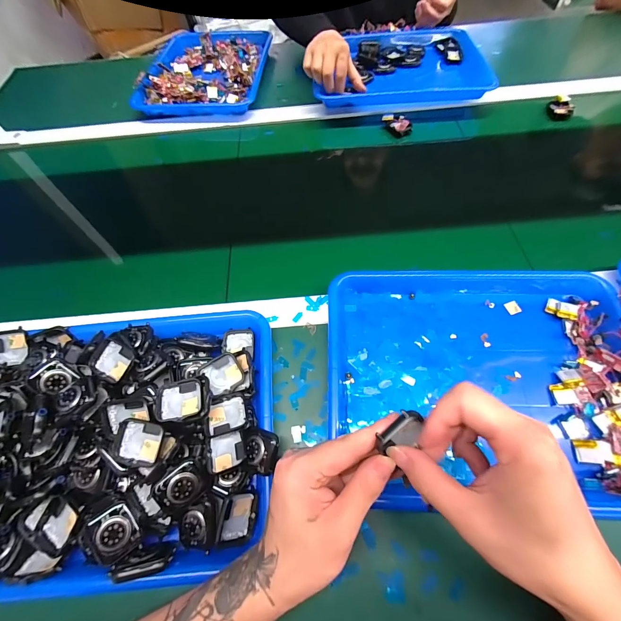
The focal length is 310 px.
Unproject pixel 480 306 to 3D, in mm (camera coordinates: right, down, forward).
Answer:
(212, -5, 379)

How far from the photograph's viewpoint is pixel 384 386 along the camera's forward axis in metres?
0.34

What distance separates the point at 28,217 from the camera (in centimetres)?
65.4

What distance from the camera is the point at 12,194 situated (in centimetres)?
61.4

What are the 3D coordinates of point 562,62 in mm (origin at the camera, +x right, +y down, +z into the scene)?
(689, -678, 836)

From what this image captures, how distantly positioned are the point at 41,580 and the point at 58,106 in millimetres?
847

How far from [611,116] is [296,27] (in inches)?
41.51

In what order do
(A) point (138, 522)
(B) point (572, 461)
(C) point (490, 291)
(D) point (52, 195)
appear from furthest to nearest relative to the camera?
(D) point (52, 195) > (C) point (490, 291) > (B) point (572, 461) > (A) point (138, 522)

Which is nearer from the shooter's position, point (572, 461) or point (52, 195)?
point (572, 461)

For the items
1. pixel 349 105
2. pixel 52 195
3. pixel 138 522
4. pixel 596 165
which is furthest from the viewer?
pixel 596 165

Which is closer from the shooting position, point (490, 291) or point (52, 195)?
point (490, 291)

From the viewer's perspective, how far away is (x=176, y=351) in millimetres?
336

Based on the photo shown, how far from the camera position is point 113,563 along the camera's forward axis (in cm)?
25.4

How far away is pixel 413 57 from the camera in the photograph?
0.62 m

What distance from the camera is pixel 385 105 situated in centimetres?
57.9

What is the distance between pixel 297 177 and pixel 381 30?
0.47 meters

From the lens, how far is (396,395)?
1.092 feet

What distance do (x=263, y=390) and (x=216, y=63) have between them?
73.7cm

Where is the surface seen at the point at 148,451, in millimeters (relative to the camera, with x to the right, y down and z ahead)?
(-148, 129, 279)

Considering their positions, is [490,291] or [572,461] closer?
[572,461]

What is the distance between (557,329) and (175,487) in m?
0.44

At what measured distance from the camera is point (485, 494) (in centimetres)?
17.1

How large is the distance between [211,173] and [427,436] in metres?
1.04
